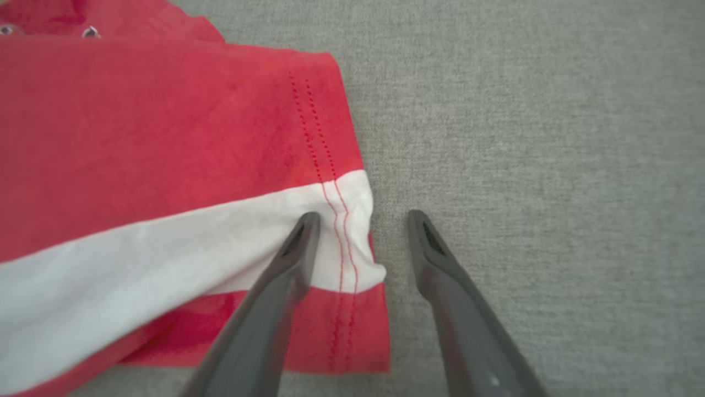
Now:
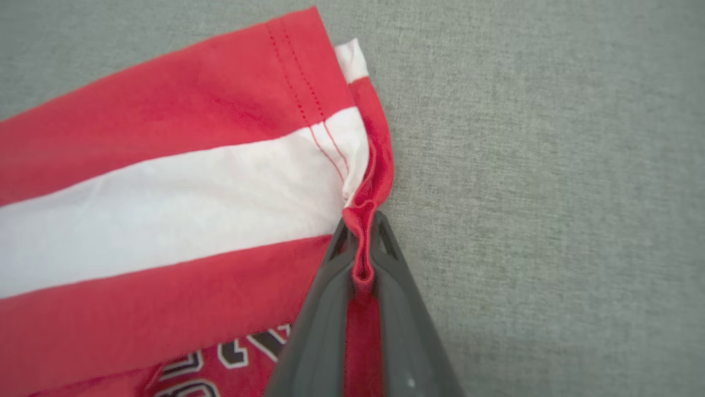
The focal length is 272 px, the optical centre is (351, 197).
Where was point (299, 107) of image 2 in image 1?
moved
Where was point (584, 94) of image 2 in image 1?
out of view
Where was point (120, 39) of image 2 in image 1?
out of view
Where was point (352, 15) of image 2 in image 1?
out of view
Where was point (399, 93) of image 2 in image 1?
out of view
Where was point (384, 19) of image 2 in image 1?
out of view
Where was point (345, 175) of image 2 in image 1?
moved
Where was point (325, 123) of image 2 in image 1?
moved
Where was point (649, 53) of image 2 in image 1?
out of view
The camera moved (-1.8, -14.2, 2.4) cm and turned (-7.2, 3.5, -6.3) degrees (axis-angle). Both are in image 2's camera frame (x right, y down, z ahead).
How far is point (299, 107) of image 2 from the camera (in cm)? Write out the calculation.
Match in image 1: it moved, so can't triangulate
Estimated depth ~ 10.4 cm
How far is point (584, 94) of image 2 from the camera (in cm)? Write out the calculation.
Match in image 1: out of view, so can't triangulate
Estimated depth ~ 10.9 cm
